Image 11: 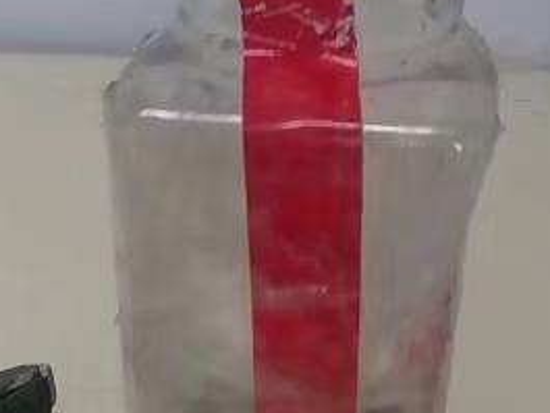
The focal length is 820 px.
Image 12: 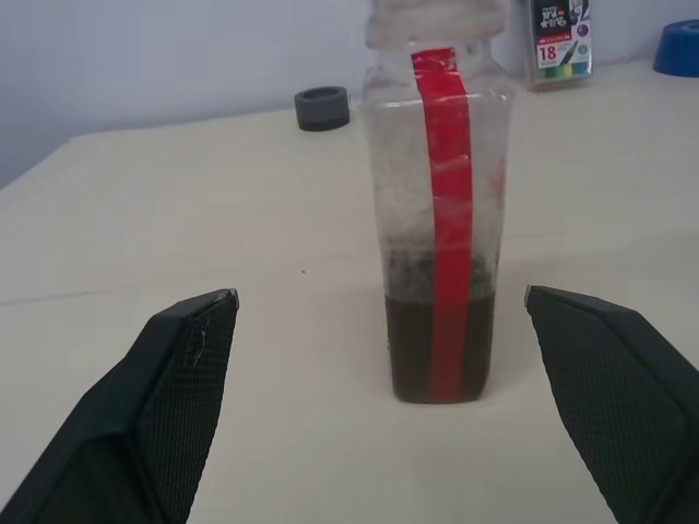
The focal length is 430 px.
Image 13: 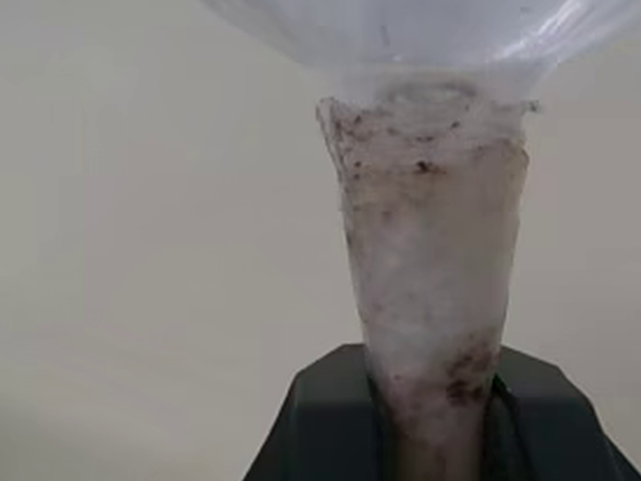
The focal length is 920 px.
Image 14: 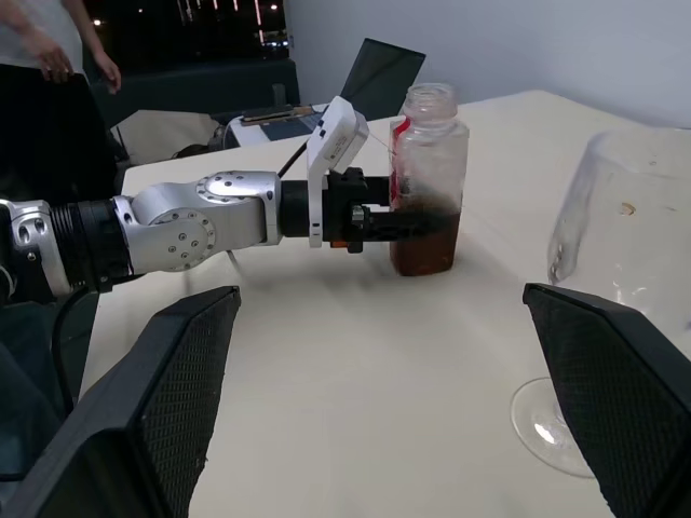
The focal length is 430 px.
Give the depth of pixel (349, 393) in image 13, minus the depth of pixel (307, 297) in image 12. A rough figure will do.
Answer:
-176 millimeters
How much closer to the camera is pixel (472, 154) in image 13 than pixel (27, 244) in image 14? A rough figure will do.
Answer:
203 millimeters
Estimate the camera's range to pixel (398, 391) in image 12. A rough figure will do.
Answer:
about 184 millimeters
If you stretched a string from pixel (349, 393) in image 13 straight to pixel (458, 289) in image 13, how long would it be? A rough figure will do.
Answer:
about 14 millimeters
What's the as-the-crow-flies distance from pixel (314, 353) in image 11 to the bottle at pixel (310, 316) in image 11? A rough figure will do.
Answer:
about 5 millimeters
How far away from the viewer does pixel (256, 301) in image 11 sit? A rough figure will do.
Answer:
about 99 millimeters
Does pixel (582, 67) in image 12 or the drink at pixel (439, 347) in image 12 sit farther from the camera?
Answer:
pixel (582, 67) in image 12
